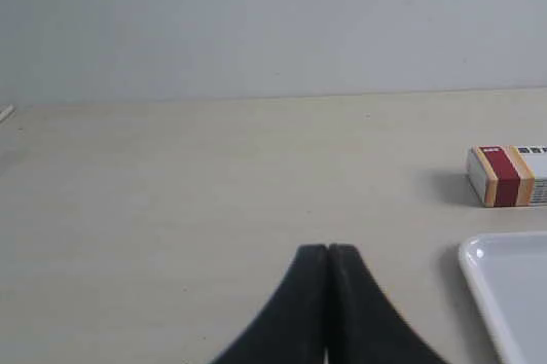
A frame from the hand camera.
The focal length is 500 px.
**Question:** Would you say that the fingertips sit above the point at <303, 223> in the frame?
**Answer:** No

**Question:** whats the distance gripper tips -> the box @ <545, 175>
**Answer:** Around 401 mm

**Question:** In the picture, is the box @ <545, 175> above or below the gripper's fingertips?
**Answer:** Above

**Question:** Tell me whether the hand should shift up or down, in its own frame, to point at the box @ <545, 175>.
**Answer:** Down

